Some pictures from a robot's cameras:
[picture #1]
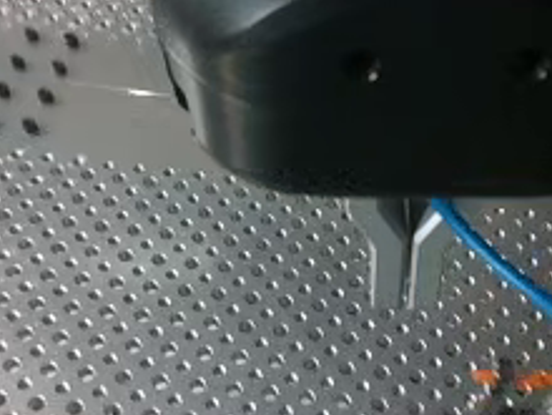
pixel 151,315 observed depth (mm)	445
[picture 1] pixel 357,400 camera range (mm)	410
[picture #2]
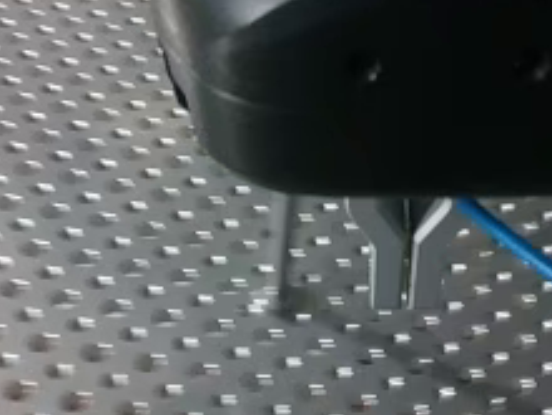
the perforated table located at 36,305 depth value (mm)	302
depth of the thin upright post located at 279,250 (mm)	280
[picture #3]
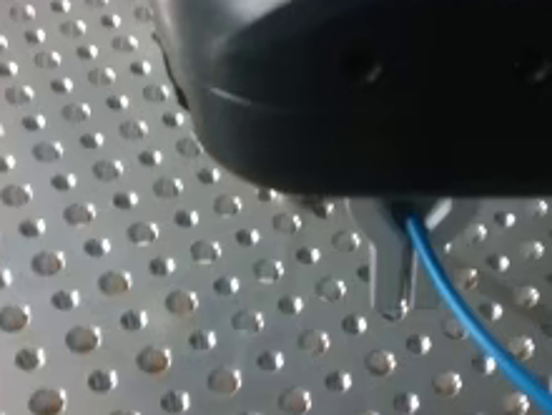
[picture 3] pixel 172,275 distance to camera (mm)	231
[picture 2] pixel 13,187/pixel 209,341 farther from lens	pixel 13,187
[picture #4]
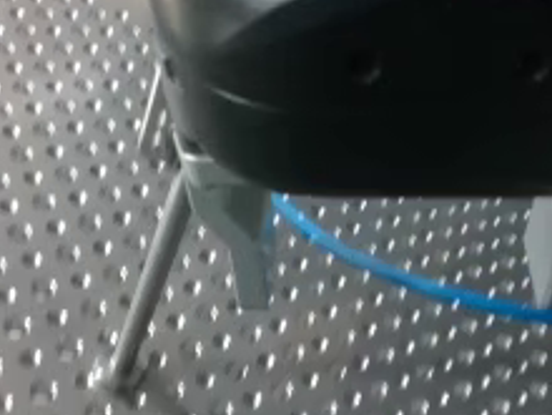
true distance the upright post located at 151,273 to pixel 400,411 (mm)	134
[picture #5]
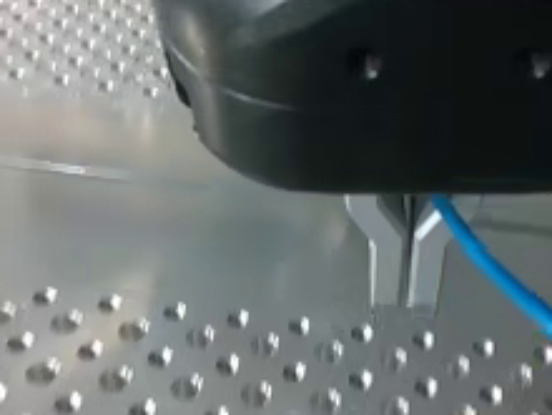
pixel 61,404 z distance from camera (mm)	212
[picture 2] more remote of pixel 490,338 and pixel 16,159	pixel 16,159
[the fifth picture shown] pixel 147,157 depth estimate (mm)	315
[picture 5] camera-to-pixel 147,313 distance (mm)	242
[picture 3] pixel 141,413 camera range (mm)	202
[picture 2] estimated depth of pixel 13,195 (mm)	338
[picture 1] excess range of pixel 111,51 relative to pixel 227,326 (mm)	149
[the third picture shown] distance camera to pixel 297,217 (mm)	250
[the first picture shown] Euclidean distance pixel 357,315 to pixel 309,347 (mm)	36
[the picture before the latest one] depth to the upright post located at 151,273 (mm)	249
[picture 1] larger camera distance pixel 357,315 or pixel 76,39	pixel 76,39
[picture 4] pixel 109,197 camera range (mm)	350
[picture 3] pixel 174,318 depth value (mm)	221
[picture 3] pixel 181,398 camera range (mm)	206
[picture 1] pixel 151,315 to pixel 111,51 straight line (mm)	234
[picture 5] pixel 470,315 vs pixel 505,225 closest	pixel 470,315
